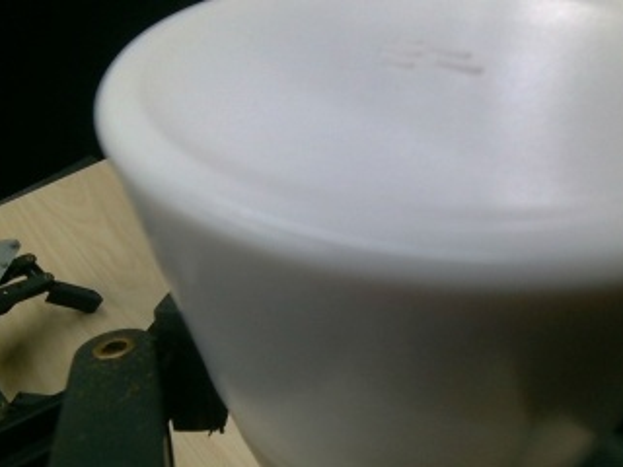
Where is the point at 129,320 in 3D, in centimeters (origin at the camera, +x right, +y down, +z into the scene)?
(-14.6, 7.0, 35.6)

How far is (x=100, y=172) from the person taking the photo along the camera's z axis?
19.76 inches

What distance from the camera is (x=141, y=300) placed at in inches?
14.53

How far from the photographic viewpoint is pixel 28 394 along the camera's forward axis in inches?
12.46

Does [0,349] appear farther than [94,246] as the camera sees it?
No

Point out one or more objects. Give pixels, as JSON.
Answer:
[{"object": "white container", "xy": [462, 242]}]

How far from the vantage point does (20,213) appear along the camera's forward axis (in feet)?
1.506

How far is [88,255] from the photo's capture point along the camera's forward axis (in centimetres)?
40.9

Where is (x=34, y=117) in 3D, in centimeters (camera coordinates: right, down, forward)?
(-71.3, -30.0, 115.2)

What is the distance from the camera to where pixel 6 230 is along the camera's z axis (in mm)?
441

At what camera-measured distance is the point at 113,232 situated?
42.9cm

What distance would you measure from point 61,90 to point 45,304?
39.39 inches

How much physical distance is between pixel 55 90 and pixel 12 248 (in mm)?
1035

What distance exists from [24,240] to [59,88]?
0.906 m

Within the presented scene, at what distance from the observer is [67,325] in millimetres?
358

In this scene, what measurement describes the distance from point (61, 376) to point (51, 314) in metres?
0.062
